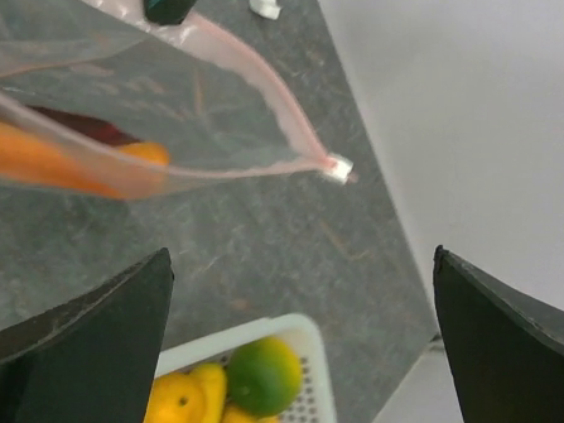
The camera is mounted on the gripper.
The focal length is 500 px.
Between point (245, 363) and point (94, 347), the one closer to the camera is point (94, 347).
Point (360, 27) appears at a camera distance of 27.5 inches.
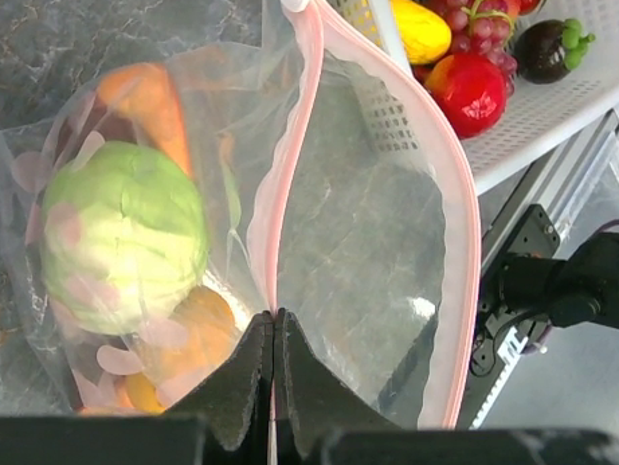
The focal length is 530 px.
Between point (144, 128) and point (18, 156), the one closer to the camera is point (144, 128).
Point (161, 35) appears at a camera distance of 15.4 inches.
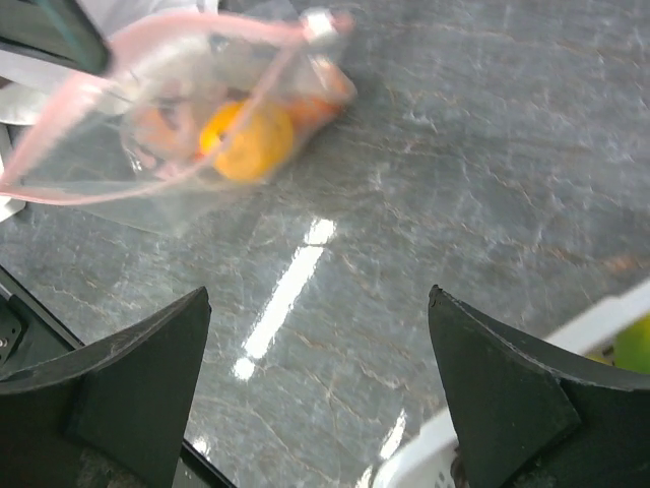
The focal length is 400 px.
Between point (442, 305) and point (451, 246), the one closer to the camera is point (442, 305).
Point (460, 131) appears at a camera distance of 14.1 inches.
